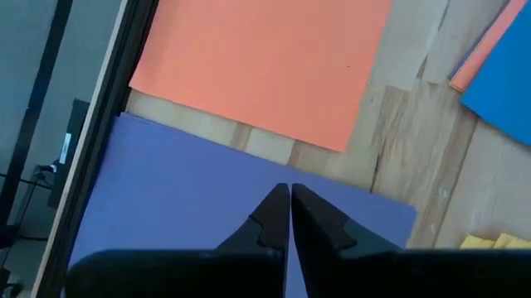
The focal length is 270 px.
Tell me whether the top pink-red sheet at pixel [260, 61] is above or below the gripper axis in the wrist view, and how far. Up: 0.049 metres.
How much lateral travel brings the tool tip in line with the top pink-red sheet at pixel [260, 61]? Left: 0.017 metres.
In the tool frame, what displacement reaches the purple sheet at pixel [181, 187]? Left: 0.099 metres, down: 0.072 metres, forward: 0.148 metres.
